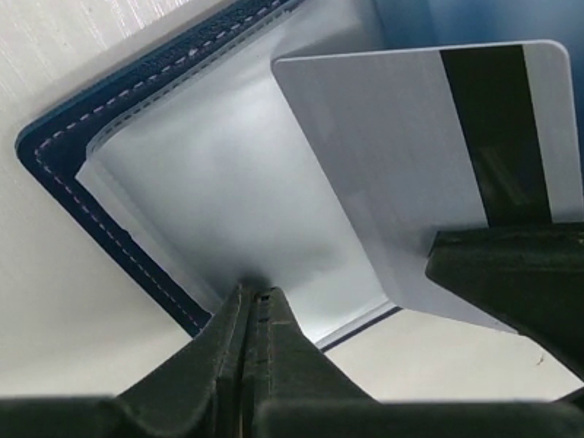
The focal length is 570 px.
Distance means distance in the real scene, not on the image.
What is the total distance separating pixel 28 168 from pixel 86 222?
0.017 meters

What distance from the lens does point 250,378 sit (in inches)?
3.38

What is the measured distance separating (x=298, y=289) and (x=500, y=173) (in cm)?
6.8

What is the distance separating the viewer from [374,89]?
0.107 meters

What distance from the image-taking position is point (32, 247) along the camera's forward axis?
124 mm

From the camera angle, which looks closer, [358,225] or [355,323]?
[358,225]

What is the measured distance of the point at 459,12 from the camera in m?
0.107

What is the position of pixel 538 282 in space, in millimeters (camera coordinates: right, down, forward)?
(48, 12, 111)

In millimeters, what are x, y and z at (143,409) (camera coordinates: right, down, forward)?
(-19, 24, 72)

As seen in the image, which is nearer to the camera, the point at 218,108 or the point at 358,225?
the point at 218,108

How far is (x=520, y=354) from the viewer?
21.3 centimetres

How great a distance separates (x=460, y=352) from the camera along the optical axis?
20.0 cm

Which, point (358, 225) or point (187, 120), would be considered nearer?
point (187, 120)

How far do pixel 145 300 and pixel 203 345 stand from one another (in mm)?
47

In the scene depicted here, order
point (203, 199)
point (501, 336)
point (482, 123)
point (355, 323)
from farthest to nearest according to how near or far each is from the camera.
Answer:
1. point (501, 336)
2. point (355, 323)
3. point (203, 199)
4. point (482, 123)

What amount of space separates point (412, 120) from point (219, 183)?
0.046 m

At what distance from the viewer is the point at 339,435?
3.3 centimetres

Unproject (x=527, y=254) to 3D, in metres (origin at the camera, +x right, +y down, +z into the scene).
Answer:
(0.045, 0.007, 0.109)

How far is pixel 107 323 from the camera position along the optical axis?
14.2 centimetres

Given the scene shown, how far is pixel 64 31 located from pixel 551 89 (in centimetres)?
8.3

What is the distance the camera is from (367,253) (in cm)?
15.6

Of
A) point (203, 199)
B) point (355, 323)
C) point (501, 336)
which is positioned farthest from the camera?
point (501, 336)

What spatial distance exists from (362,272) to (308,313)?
0.019 metres
